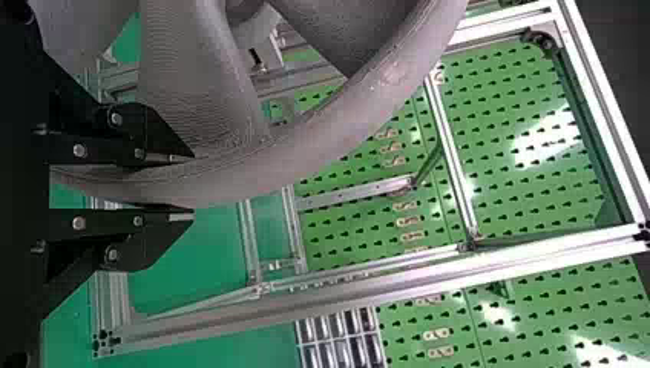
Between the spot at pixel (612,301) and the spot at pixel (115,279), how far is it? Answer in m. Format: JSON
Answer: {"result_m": 1.244}
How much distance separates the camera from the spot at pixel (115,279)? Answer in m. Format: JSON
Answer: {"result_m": 0.276}
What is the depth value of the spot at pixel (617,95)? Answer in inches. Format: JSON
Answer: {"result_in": 43.8}
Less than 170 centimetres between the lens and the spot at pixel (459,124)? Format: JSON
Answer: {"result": true}
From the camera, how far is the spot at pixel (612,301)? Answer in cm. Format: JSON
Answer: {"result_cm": 95.5}
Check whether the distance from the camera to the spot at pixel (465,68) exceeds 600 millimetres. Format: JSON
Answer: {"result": true}
